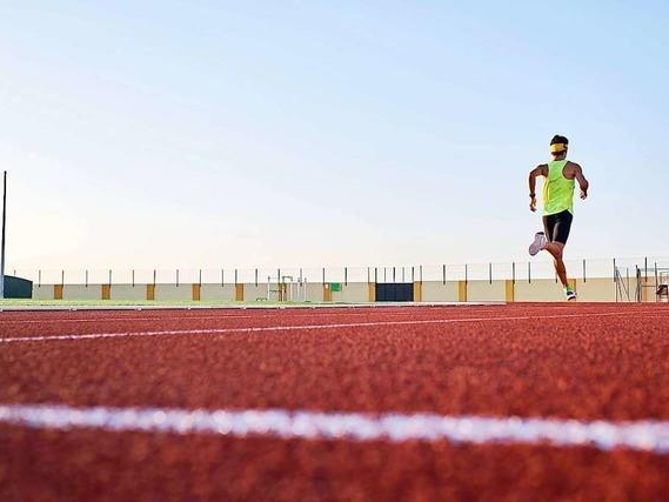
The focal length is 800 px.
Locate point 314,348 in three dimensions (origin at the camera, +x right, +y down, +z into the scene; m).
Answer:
(-0.07, 0.36, 2.95)

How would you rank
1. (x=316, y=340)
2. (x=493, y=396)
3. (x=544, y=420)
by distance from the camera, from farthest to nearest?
1. (x=316, y=340)
2. (x=493, y=396)
3. (x=544, y=420)

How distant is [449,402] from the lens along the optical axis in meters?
1.58

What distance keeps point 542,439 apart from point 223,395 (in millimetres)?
741

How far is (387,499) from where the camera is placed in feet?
2.97

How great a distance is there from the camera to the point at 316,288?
5054 centimetres

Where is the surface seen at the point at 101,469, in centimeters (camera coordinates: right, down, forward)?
(-31, 29, 107)

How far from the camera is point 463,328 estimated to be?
4525mm

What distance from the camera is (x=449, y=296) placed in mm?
48663

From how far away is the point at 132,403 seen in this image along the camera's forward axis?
1610 millimetres

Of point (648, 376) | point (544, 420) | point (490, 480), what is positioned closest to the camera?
point (490, 480)

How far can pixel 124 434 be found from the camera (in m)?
1.30

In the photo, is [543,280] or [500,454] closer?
[500,454]

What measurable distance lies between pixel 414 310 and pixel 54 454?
30.7ft

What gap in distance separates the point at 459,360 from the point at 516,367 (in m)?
0.25

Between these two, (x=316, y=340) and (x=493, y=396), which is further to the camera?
(x=316, y=340)

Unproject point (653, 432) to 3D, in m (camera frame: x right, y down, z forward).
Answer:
(0.51, 0.29, 1.26)

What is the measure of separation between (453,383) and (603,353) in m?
1.06

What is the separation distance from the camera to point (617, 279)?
41.7 meters

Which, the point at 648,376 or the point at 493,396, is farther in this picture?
the point at 648,376

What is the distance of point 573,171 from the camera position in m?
9.45

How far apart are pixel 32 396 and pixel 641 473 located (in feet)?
4.16

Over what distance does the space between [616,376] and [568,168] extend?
25.7 feet
